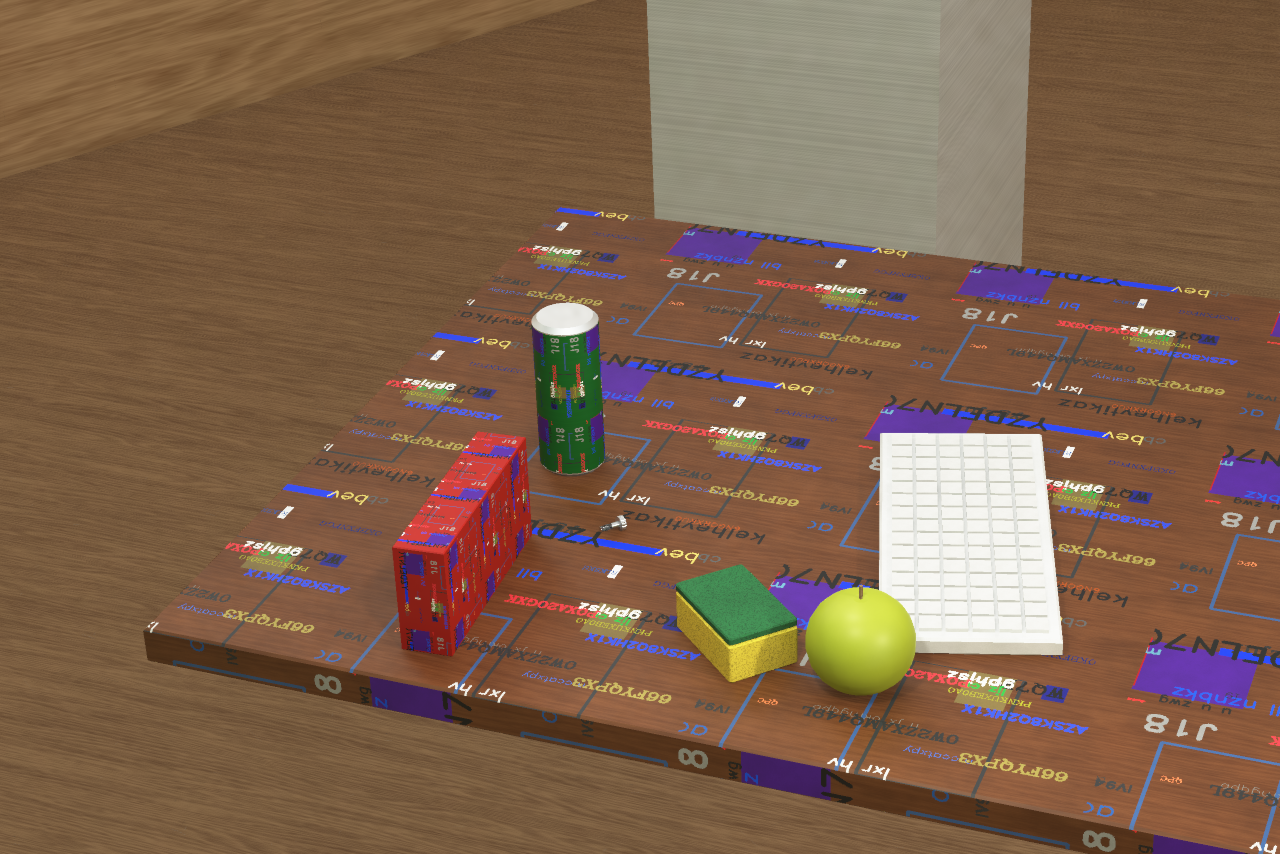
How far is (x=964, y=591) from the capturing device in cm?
190.6

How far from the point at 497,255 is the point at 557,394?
262.5 centimetres

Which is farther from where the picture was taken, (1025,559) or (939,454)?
(939,454)

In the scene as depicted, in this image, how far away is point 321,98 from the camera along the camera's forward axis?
17.583ft

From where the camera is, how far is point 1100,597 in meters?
1.923

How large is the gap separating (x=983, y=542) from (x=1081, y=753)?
0.815ft

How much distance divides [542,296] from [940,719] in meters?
0.741

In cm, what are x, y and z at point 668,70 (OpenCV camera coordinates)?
(3.7, -46.2, 338.6)

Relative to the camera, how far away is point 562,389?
206.3cm

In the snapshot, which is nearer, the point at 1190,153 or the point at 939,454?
the point at 939,454

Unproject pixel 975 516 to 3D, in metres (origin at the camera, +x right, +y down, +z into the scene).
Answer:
(0.256, 0.068, 1.997)

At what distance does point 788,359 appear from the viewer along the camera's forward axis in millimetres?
2270

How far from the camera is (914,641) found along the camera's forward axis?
1.808 m

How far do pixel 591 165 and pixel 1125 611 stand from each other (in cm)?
319.7

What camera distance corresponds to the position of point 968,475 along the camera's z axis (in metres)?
2.051

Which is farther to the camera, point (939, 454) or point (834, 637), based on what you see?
point (939, 454)

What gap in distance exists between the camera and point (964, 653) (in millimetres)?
1863
